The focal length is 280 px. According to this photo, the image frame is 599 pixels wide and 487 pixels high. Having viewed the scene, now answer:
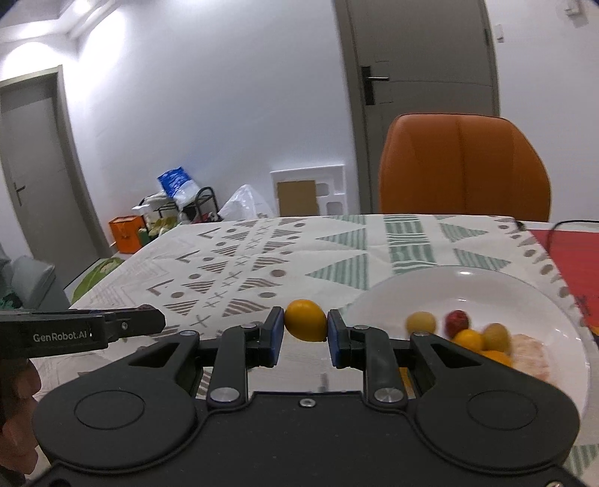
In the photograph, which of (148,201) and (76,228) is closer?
(148,201)

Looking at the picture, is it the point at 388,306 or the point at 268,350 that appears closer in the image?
the point at 268,350

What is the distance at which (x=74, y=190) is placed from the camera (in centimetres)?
195.3

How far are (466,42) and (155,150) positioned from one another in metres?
2.245

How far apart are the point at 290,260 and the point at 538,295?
0.293 m

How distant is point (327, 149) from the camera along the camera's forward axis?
1.592 meters

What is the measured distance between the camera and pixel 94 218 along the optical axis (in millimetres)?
2126

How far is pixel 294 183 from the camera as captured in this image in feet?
5.542

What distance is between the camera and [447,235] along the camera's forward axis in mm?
362

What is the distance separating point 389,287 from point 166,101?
2.072m

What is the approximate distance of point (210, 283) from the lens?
1.151 ft

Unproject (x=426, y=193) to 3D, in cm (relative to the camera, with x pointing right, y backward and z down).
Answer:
(28.0, -60.8, -12.8)

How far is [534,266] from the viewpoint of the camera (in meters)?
0.254

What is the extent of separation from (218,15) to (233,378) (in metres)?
2.008

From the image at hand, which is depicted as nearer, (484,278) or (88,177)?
(484,278)

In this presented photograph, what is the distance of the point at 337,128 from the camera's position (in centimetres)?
151.5

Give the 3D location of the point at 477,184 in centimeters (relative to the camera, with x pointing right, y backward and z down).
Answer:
(43.7, -61.1, -16.3)

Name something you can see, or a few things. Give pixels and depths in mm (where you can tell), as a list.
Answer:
- red mat (568, 244)
- white plate (524, 295): 192 mm
- orange chair (464, 168): 617 mm
- small yellow-orange fruit (305, 325): 129 mm
